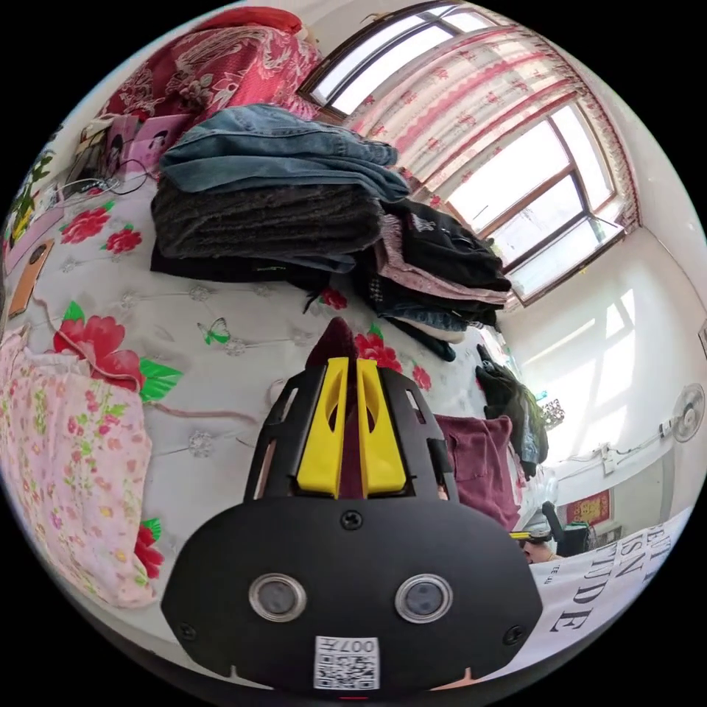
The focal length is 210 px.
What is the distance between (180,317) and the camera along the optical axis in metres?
0.27

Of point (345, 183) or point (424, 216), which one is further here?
point (424, 216)

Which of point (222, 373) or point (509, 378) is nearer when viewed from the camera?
point (222, 373)

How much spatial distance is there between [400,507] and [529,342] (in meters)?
3.12

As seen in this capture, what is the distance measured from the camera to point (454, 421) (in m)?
0.59

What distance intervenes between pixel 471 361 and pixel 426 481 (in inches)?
46.32

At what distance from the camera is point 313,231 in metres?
0.31

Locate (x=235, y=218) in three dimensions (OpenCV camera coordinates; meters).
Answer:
(-0.178, -0.209, 0.233)

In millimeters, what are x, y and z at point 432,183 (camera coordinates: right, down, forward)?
(625, -1439, 1250)

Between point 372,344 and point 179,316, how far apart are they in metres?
0.45

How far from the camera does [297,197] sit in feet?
0.77

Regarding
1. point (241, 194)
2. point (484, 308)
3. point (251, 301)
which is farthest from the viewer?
point (484, 308)

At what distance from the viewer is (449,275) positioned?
17.18 inches

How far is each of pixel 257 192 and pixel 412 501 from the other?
0.34m

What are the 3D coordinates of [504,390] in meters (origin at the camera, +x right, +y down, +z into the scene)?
(0.793, 0.161, 0.931)

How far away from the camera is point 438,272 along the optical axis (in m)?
0.43

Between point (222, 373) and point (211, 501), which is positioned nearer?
point (211, 501)

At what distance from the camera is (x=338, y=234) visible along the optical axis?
0.33 meters

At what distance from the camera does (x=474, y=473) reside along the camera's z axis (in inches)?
21.22

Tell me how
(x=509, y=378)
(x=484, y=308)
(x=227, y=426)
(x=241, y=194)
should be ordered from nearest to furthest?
(x=241, y=194)
(x=227, y=426)
(x=484, y=308)
(x=509, y=378)

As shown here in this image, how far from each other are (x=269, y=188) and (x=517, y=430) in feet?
4.59

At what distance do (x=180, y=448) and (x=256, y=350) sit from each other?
0.20 metres

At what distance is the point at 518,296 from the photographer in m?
1.90
